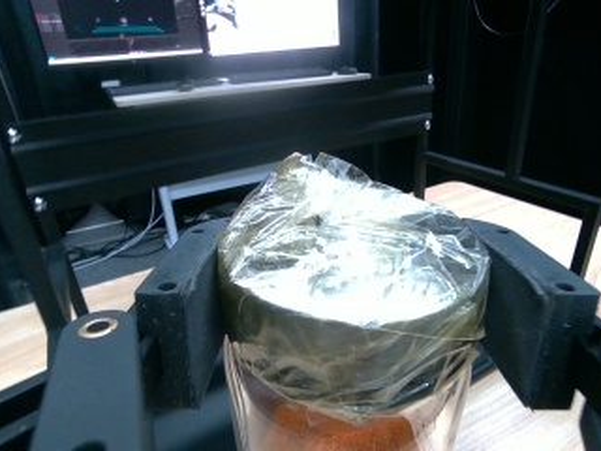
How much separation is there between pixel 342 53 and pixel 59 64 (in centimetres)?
147.4

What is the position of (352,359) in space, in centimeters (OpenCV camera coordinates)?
(0.9, 2.2, 6.7)

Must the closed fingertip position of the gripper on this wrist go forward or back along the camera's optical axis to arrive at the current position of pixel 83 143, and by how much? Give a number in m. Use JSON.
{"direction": "forward", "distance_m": 0.121}

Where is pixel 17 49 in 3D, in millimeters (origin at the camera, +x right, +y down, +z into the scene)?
(-1316, -818, 1897)

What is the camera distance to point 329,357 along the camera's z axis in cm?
6.8

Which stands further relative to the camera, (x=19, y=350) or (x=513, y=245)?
(x=19, y=350)

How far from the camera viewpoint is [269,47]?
2.090 metres

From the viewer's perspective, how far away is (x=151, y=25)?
6.406 feet

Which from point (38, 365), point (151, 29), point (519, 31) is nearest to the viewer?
point (38, 365)

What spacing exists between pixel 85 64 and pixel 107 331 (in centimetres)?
214.8

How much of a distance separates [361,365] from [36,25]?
218.3 centimetres

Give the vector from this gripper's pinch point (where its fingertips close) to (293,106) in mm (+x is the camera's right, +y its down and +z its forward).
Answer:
(-15, -94, 182)

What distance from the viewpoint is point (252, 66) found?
224.1cm

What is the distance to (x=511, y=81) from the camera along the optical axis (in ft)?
4.539

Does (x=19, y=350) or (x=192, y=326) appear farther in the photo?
(x=19, y=350)

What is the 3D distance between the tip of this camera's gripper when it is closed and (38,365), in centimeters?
32.3

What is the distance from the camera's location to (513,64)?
136.7 cm

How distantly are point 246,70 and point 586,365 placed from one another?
7.755 feet

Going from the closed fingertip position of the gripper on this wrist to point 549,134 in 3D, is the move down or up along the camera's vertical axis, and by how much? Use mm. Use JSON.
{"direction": "up", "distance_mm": 302}

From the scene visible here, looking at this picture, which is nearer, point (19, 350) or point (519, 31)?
point (19, 350)

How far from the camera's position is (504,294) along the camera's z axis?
0.080 metres

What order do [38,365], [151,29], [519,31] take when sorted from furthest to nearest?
[151,29], [519,31], [38,365]

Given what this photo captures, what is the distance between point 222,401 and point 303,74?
1909mm

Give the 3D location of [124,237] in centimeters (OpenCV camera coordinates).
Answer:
(-91.8, 6.4, 213.6)

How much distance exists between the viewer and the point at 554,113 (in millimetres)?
1275

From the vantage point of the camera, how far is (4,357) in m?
0.337

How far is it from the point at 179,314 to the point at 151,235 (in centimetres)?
225.6
